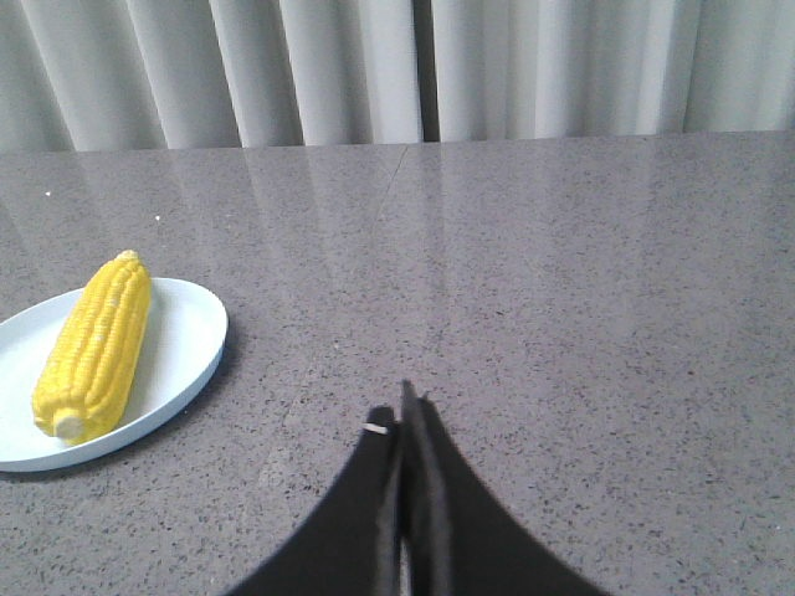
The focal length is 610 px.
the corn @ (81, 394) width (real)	5.0cm.
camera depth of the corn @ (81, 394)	34.2cm.
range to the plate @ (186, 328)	44.6cm.
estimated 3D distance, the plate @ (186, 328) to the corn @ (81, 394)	11.0cm.
